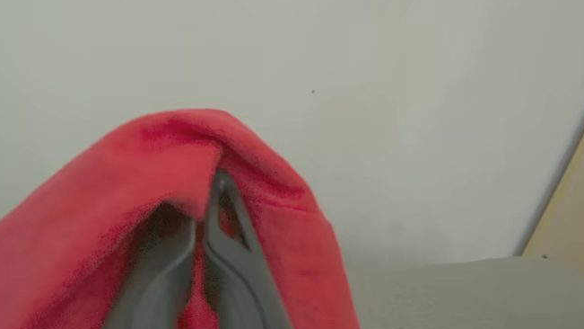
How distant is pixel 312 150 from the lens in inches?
29.42

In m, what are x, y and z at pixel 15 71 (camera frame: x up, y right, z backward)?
(0.111, -0.326, -0.466)

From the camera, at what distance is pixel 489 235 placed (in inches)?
45.02

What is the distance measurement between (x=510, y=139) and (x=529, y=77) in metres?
0.134

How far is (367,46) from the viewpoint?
71.5cm

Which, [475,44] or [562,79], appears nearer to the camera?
[475,44]

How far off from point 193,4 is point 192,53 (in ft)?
0.208

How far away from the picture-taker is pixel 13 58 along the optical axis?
460 millimetres

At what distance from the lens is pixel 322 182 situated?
2.571 ft

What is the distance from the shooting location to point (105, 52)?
51.3 centimetres

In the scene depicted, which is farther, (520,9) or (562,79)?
(562,79)

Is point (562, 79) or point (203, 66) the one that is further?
point (562, 79)

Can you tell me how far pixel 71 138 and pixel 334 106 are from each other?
0.410 meters

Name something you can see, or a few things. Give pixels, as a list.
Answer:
- hanging garment (34, 315)

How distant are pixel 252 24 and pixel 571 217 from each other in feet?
2.467

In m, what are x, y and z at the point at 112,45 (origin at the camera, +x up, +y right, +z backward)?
(0.149, -0.223, -0.514)

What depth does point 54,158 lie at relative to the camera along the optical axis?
1.744 feet

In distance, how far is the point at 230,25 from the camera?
23.07 inches
